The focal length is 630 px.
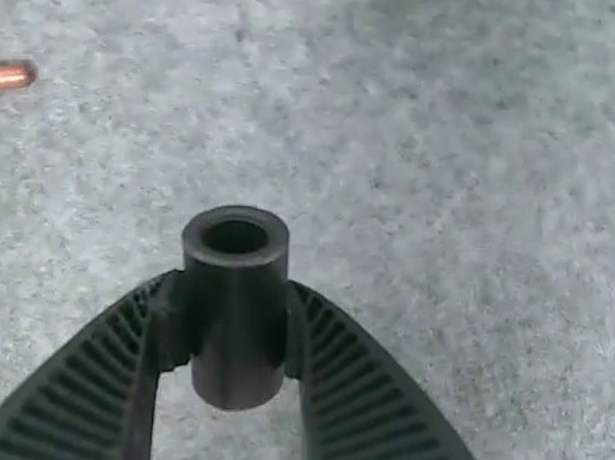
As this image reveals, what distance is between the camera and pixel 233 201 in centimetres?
25.7

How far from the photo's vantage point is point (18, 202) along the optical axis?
25.8 centimetres

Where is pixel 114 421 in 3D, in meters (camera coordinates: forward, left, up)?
(0.091, 0.028, -0.027)

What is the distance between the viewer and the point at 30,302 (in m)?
0.263

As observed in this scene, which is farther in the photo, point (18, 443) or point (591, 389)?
point (591, 389)

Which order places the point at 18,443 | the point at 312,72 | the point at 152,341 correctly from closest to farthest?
the point at 18,443, the point at 152,341, the point at 312,72

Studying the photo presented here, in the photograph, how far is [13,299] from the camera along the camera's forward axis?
0.263 meters

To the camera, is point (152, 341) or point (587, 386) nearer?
point (152, 341)

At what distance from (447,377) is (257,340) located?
6.37 inches

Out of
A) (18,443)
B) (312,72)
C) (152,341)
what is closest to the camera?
(18,443)

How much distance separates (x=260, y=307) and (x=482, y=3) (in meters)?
0.181

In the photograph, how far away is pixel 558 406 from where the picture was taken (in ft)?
0.873

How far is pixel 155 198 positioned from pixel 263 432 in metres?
0.107

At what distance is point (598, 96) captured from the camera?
9.89 inches

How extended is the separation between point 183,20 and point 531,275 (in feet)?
0.567

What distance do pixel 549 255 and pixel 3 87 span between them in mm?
229

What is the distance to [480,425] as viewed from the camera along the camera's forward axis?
267 millimetres

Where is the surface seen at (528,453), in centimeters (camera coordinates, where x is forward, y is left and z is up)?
(26.8, -8.9, -9.0)

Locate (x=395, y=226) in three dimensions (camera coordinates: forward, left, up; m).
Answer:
(0.258, -0.035, 0.002)

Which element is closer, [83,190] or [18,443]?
[18,443]

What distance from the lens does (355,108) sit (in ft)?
0.827

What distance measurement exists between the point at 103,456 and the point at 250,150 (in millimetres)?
180

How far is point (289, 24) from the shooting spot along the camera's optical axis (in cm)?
24.8
